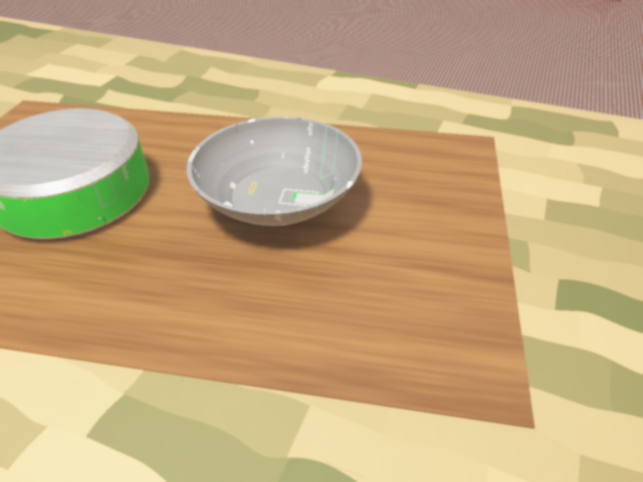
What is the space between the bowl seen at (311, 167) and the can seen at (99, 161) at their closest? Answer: 3.1 centimeters
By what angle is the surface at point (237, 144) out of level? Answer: 53°
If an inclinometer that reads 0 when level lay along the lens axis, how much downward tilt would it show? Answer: 42°
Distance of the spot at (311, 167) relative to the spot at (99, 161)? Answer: 11.4 centimeters
